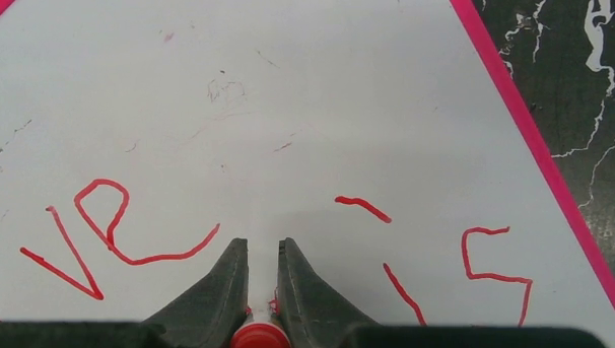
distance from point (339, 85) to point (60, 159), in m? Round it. 0.10 m
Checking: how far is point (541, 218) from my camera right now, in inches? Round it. 7 in
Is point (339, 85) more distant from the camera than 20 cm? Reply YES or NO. NO
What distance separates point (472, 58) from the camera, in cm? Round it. 16 cm
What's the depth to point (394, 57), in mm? 152 mm
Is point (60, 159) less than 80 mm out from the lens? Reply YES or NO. NO
